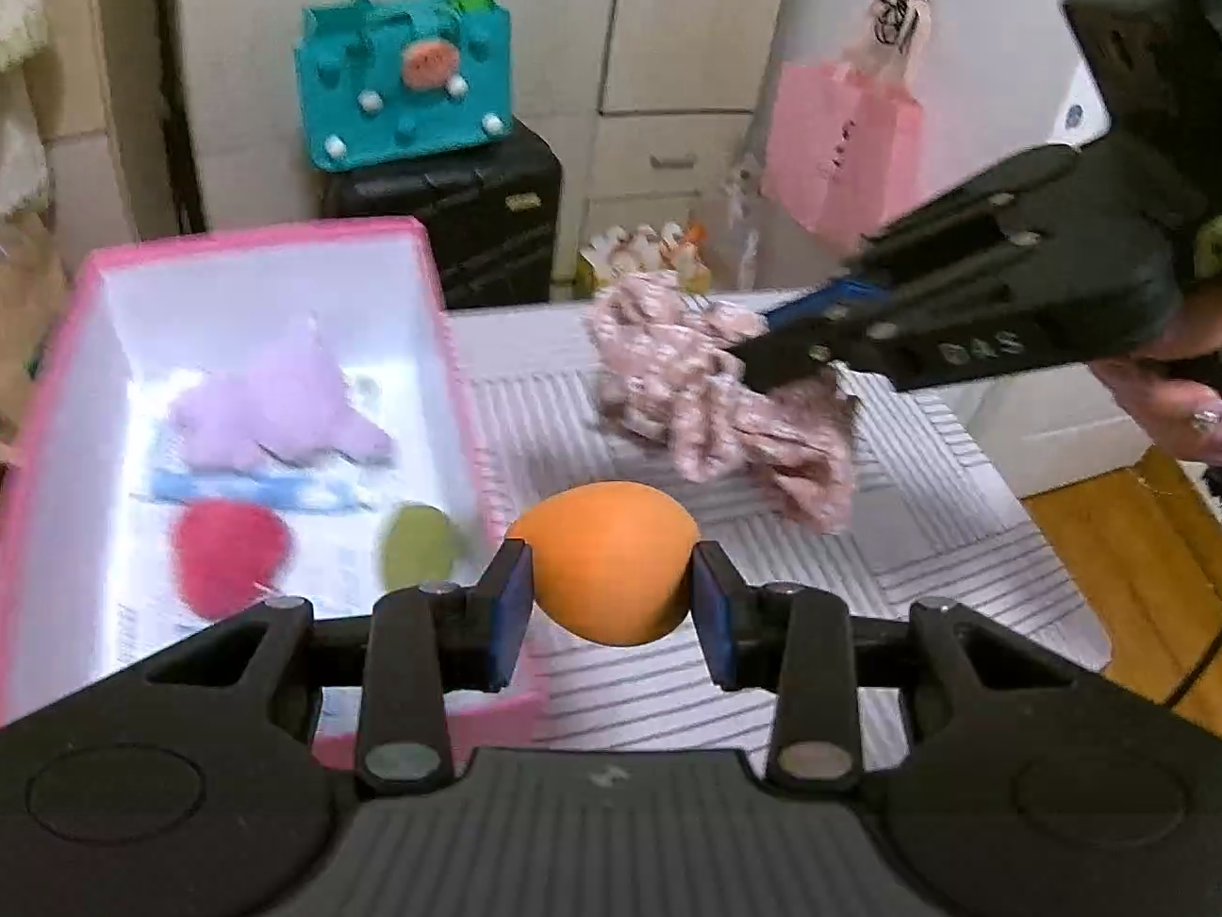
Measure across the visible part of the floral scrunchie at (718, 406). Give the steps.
Real size ≈ 10.0 cm
Opposite edges: (587, 329), (852, 463)
Size in pixels = √((852 - 587)² + (463 - 329)²) = 297 px
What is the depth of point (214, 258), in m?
0.360
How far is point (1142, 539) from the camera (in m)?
1.322
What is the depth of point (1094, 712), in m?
0.057
